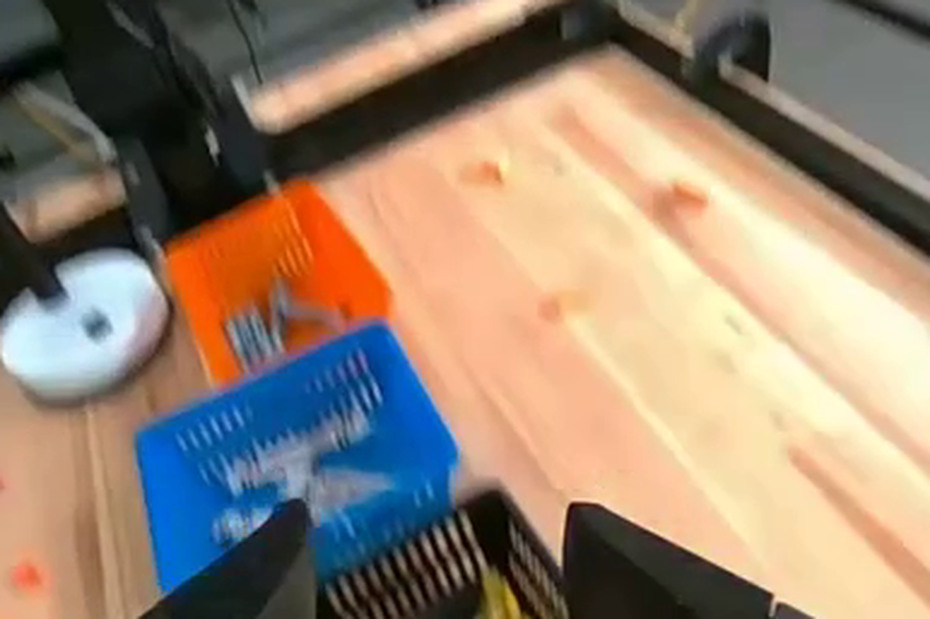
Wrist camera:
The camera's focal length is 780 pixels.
> State the up/down offset of the black basket at pixel 403,596 from the gripper's pointing line in the gripper's frame. (Unit: centimeters) Tell me briefly.
Should be 15.9 centimetres down.
> fingers to the blue basket at pixel 350,379 how far
(Unit: centimeters) Tell me briefly.
About 34.2 centimetres from the blue basket at pixel 350,379.
> What distance along the pointing axis separates the jaws from the black basket at pixel 403,596, in centimeters? Tell me briefly.
About 21.6 centimetres, forward only.
